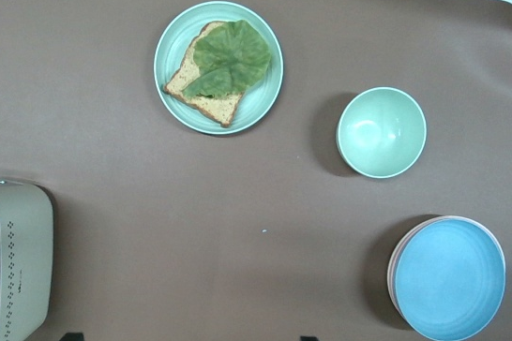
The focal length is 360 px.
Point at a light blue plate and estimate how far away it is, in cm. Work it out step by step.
Pixel: (184, 29)
Edges: (154, 67), (282, 67)
Span in the image = 282 - 154 = 128 px
Actual span ≈ 20.0 cm
Depth = focal length × actual span / span in the image = 360 × 20.0 / 128 = 56.2 cm
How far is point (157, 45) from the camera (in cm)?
57.5
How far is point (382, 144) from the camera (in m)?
0.585
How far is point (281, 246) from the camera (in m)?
0.612
